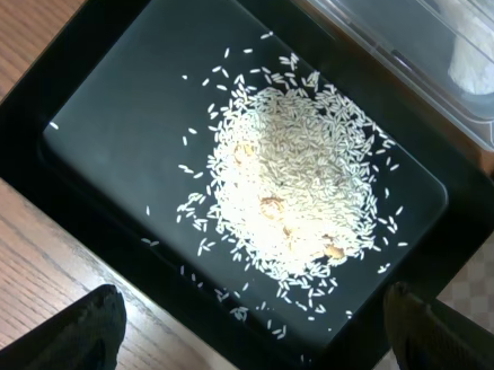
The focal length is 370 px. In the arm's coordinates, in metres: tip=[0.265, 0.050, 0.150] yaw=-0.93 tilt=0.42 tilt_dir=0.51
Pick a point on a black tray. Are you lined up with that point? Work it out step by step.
Black tray: at (93, 168)
Going straight down, the gripper lands at: (236, 214)
Error right in the image ≈ -0.097 m
Error up in the image ≈ 0.030 m
Image right, in the arm's axes = (cos(yaw), sin(yaw)) = (cos(-0.93), sin(-0.93)) = (0.598, -0.802)
Image up, in the arm's axes = (-sin(yaw), cos(yaw)) = (0.802, 0.598)
Move = error right × image right + error up × image up = -0.097 × (0.598, -0.802) + 0.030 × (0.802, 0.598) = (-0.034, 0.096) m
Target = tip + move = (0.265, 0.050) + (-0.034, 0.096) = (0.231, 0.146) m
Length of the move = √((-0.034)² + 0.096²) = 0.102 m
Lined up (within 0.02 m)? 0.102 ≥ 0.02, so no
